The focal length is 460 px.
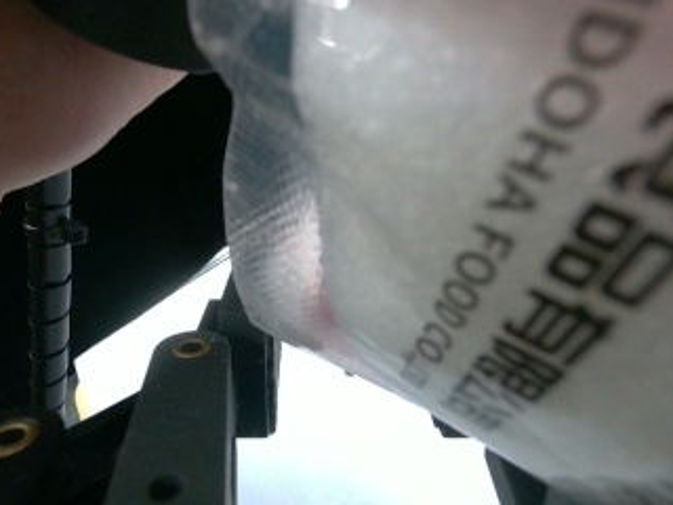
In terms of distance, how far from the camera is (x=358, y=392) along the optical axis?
27.4cm

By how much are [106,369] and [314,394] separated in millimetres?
178

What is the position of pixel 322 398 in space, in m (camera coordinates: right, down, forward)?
(-0.009, 0.089, 0.277)

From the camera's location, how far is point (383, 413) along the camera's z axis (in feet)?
0.852

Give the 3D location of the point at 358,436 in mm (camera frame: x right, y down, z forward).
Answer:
(12, 102, 254)

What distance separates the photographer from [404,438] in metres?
0.246

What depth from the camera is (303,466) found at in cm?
25.0

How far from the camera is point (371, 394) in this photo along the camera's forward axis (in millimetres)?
270

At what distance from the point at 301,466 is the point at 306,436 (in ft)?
0.055

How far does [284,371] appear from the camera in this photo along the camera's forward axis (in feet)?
0.979

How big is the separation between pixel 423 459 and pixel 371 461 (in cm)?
2.7

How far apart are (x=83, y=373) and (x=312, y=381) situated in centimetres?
19.6

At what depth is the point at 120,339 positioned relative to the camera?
36.2 centimetres

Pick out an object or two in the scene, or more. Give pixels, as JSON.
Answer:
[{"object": "bulging packet", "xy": [491, 211]}]

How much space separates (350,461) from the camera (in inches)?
9.65
